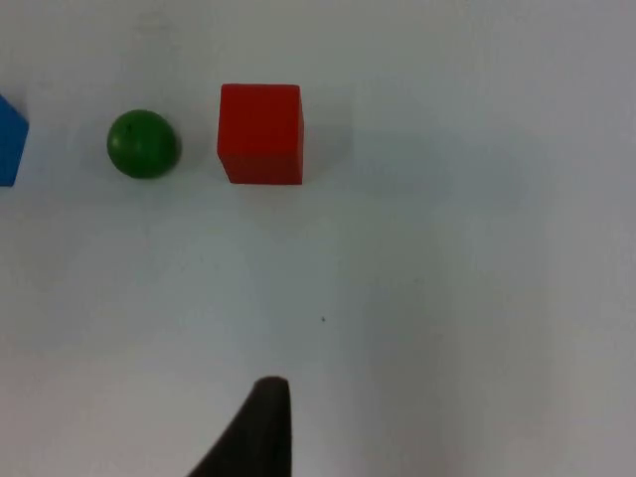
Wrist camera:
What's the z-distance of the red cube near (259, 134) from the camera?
35.7 cm
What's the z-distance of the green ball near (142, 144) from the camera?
37.7 cm
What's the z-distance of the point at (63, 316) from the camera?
38.3 cm
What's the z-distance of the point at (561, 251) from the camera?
38.5 cm
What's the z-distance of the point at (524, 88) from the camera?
42.1 cm
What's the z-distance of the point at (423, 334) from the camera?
37.3 cm
